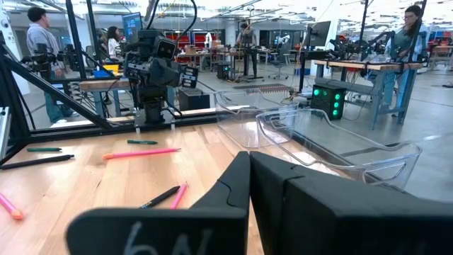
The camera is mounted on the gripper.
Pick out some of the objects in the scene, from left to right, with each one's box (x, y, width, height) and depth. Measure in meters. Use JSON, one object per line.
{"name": "pink pencil", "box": [0, 193, 23, 27], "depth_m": 0.357}
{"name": "wooden workbench", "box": [0, 124, 263, 131], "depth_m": 0.409}
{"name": "wooden workbench", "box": [79, 79, 51, 13], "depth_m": 1.687}
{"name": "black pen", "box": [139, 186, 41, 23], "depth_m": 0.418}
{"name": "pink pencil", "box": [170, 183, 17, 27], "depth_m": 0.426}
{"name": "office chair", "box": [268, 43, 23, 36], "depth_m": 5.368}
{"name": "computer monitor", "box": [308, 21, 23, 26], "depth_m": 3.352}
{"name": "black computer tower", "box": [311, 84, 35, 36], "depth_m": 4.108}
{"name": "wooden workbench", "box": [315, 60, 108, 11], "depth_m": 2.536}
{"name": "wooden workbench", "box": [428, 45, 25, 25], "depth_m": 5.284}

